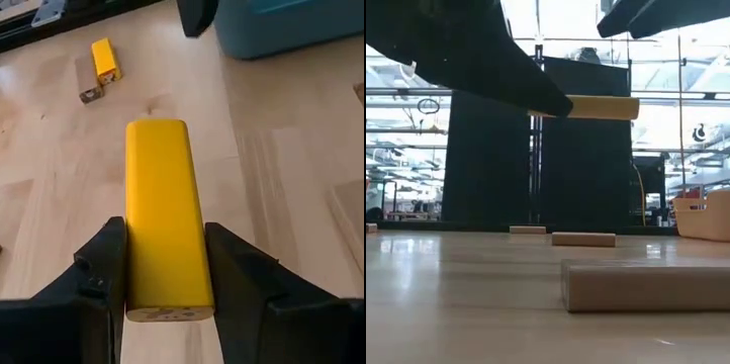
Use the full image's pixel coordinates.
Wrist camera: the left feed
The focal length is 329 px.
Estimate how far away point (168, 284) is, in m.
0.091
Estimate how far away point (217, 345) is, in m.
0.181
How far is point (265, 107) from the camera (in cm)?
27.7
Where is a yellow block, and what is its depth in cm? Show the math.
Position in the image: (163, 207)
Edges: (126, 221), (201, 219)
Apparent span = √((201 - 126)² + (221 - 219)²) = 75 px
True span ≈ 2.4 cm
Distance from the camera = focal length × true span / apparent span = 329 × 2.4 / 75 = 10.5 cm
